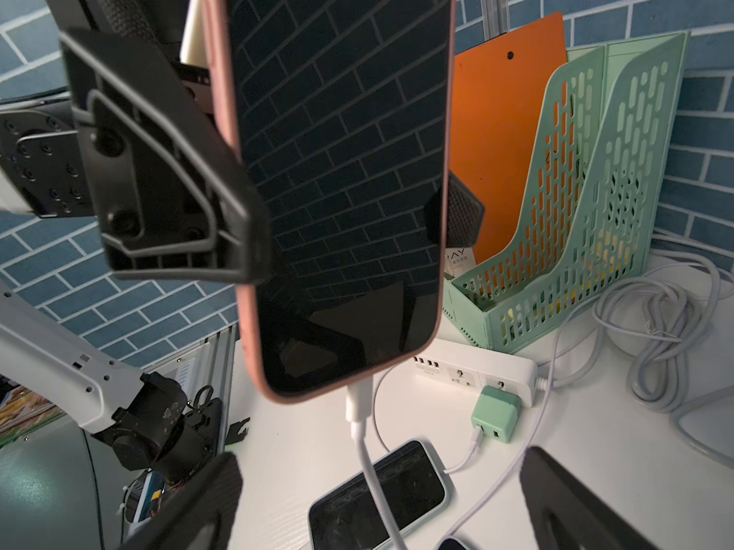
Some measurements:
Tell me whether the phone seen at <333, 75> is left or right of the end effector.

Left.

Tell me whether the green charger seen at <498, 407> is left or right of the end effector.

Right.

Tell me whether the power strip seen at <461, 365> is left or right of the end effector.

Right.

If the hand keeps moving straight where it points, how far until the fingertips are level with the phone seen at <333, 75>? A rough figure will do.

3 centimeters.

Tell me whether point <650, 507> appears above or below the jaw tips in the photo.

Below.

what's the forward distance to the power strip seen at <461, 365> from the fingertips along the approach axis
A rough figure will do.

23 centimeters.

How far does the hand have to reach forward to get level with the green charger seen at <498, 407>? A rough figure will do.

19 centimeters.

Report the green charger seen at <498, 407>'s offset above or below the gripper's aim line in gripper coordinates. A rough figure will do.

Down by 18 centimeters.

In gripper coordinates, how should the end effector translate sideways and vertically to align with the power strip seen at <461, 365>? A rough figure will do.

Right by 11 centimeters and down by 16 centimeters.

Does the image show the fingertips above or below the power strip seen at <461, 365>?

Below.

